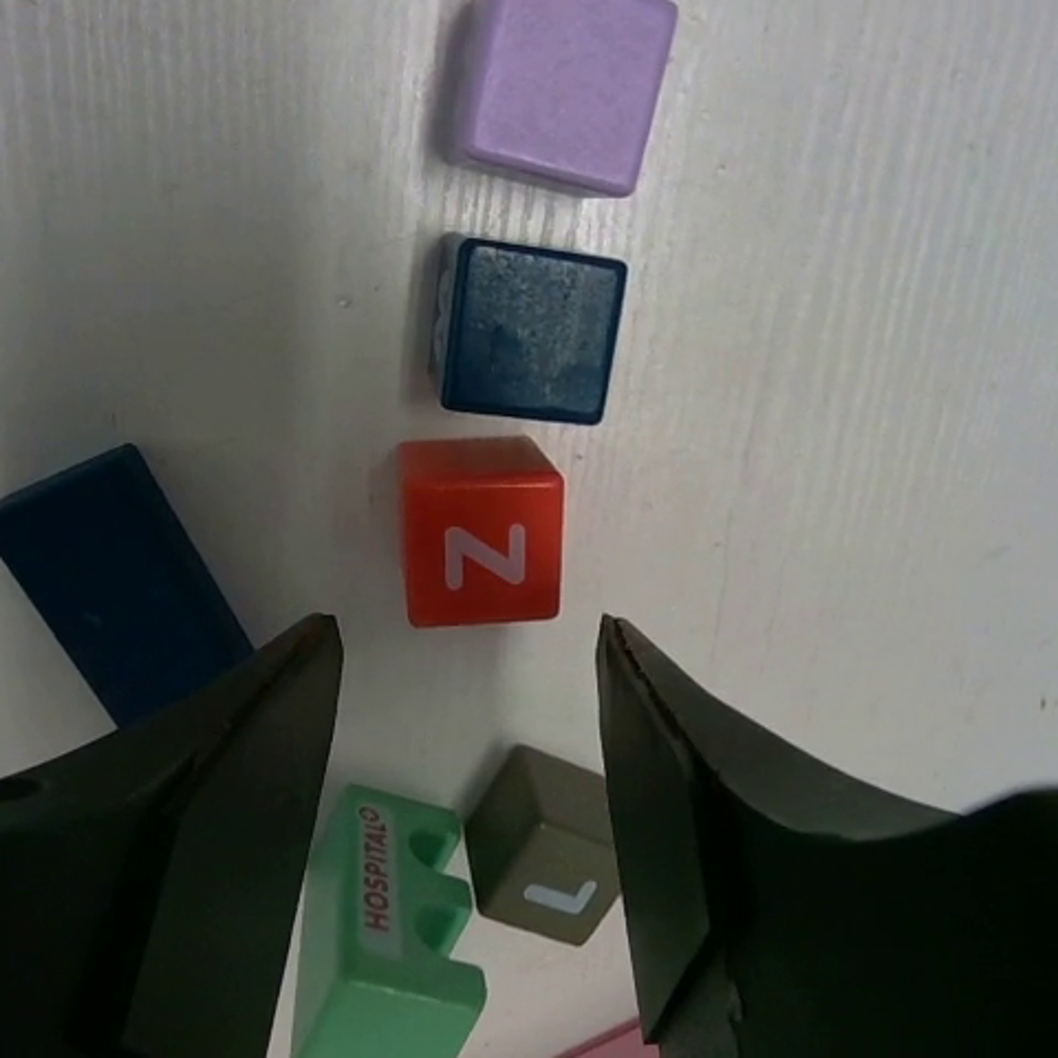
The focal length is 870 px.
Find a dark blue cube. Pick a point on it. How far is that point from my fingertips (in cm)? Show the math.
Where the fingertips would meet: pixel (466, 638), depth ~ 14.9 cm
Dark blue cube: pixel (530, 314), depth ~ 14.8 cm
Ahead = object depth - fingertip depth = 14.8 - 14.9 = -0.1 cm
Right of the fingertips ~ 1.1 cm
Down from the fingertips ~ -5.6 cm
Straight-line distance = sqrt(ahead**2 + right**2 + down**2) = sqrt((-0.1)**2 + 1.1**2 + (-5.6)**2) = 5.7 cm
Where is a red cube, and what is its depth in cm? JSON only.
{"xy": [481, 497], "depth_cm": 15.8}
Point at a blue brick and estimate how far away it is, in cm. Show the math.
Location: (93, 541)
Edge pixels: (48, 625), (191, 542)
Span in the image = sqrt((191 - 48)**2 + (625 - 542)**2) = 165 px
Real span ~ 3.2 cm
Distance from the camera = focal length * real span / span in the image = 870 * 3.2 / 165 = 16.9 cm
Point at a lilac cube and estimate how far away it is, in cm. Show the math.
Location: (563, 76)
Edge pixels: (467, 69), (656, 102)
Span in the image = sqrt((656 - 467)**2 + (102 - 69)**2) = 192 px
Real span ~ 3.1 cm
Distance from the camera = focal length * real span / span in the image = 870 * 3.1 / 192 = 14.0 cm
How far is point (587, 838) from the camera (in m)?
0.191
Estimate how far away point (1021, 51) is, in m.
0.174
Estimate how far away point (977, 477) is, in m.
0.207
